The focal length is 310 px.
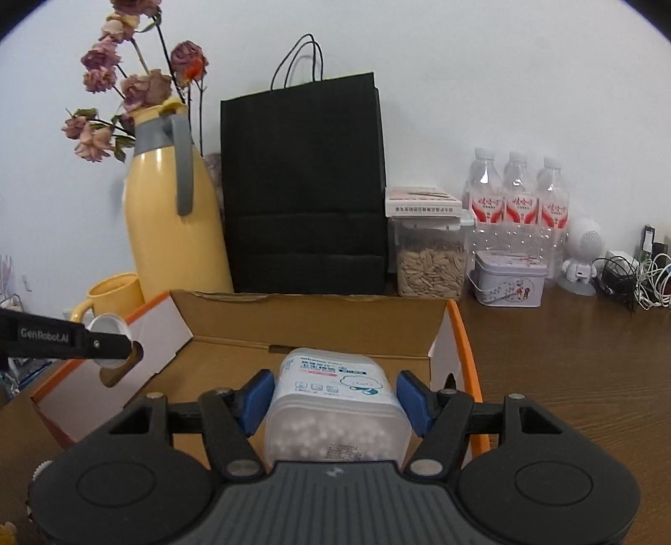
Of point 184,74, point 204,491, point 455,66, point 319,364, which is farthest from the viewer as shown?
point 455,66

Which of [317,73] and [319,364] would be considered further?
[317,73]

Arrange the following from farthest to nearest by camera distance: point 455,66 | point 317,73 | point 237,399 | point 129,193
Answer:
point 317,73 > point 455,66 > point 129,193 > point 237,399

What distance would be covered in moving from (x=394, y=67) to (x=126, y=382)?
588 mm

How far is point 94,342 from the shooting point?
12.6 centimetres

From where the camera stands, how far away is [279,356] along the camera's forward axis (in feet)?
1.095

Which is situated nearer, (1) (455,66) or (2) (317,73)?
(1) (455,66)

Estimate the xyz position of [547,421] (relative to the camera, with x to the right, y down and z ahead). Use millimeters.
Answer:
(59, 34, 68)

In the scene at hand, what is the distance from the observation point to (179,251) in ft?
1.164

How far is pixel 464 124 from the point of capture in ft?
1.402

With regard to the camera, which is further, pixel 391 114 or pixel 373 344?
pixel 391 114

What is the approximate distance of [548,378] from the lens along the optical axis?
0.851 feet

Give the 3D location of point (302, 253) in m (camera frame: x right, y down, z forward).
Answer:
(-0.051, -0.074, 0.466)

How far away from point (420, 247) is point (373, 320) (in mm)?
161

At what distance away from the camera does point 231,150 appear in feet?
1.402

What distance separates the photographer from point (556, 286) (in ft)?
1.495

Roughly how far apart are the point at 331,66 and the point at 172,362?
52.3 centimetres

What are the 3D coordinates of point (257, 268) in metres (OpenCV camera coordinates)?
(-0.128, -0.054, 0.493)

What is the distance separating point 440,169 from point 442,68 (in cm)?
18.6

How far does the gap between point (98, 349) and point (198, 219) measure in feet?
0.881

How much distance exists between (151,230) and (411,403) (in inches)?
14.52

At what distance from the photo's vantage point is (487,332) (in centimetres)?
35.1

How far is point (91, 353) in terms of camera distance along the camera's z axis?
122mm
